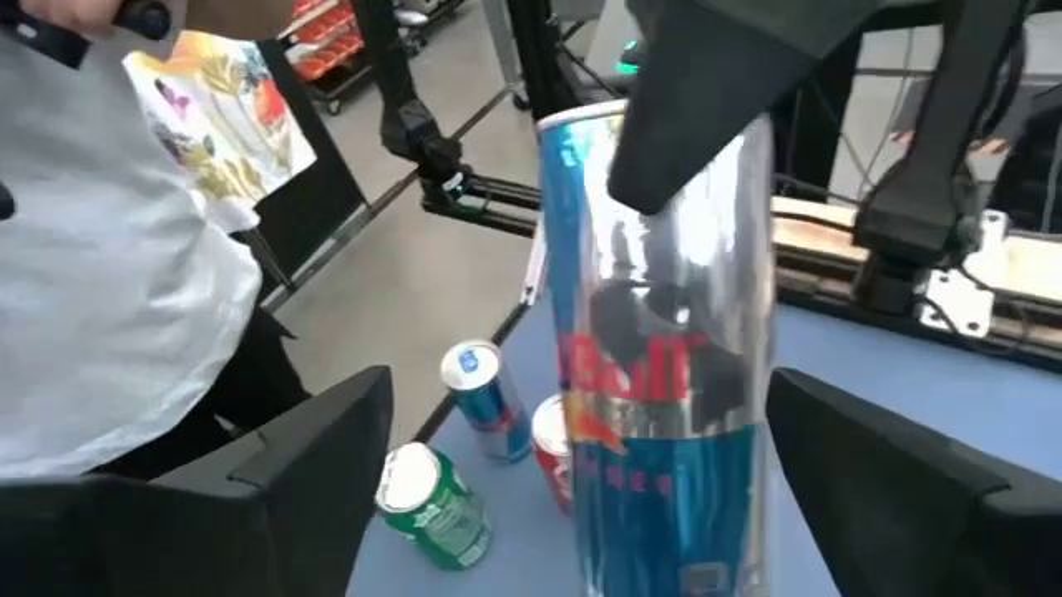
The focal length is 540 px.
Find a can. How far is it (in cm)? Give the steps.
Location: (666, 347)
Opposite edges: (558, 352), (771, 346)
Span in pixels = sqrt((771 - 558)^2 + (352 - 346)^2) = 213 px
Physical span ≈ 5.0 cm
Depth = focal length * physical span / span in pixels = 540 * 5.0 / 213 = 12.7 cm
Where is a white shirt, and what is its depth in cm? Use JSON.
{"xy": [115, 249], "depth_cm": 53.2}
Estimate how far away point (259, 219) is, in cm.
186.5
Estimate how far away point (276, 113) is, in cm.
181.7
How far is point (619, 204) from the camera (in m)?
0.116
